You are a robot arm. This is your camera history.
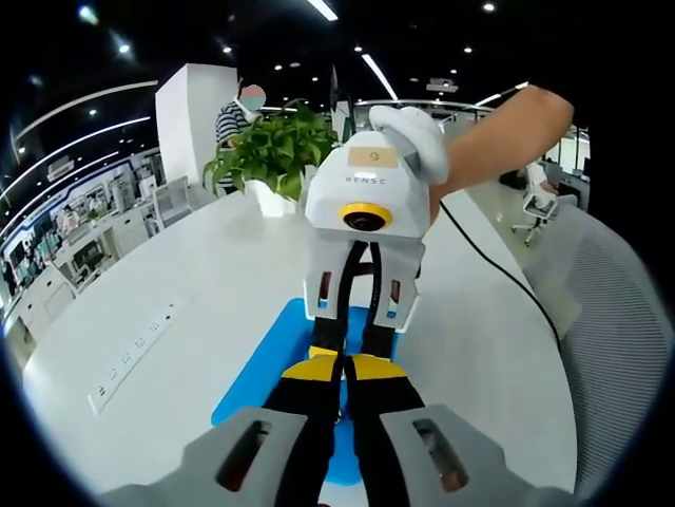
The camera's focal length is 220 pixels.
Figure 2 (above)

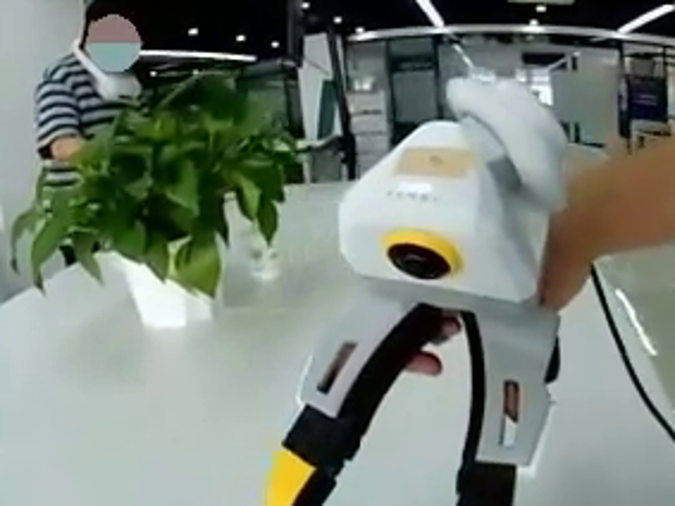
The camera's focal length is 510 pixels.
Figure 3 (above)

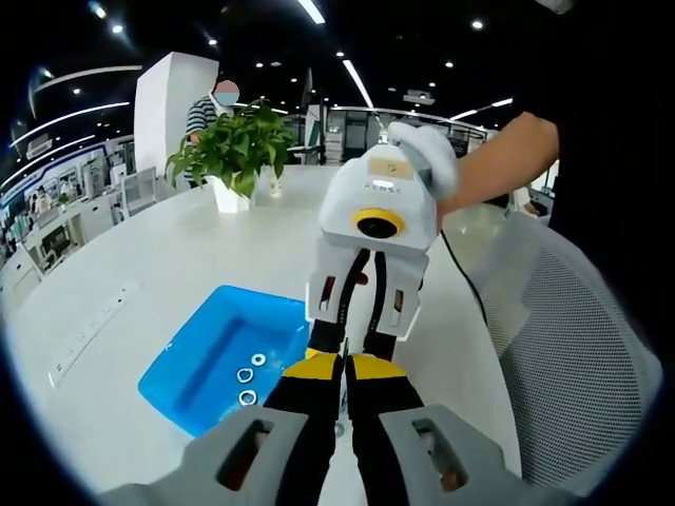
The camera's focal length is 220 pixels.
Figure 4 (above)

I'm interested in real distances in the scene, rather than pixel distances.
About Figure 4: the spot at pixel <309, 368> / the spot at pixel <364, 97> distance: 616 centimeters.
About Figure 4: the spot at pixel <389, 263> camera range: 16 centimeters.
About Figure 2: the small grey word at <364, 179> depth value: 10 centimeters.
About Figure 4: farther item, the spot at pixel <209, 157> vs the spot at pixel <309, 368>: The spot at pixel <209, 157>.
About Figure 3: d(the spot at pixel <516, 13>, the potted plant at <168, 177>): 620 centimeters.
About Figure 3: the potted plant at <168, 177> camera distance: 56 centimeters.
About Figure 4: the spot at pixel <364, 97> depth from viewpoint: 469 centimeters.
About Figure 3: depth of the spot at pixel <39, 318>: 82 centimeters.
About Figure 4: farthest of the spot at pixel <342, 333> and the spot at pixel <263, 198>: The spot at pixel <263, 198>.
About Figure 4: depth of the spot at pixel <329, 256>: 17 centimeters.
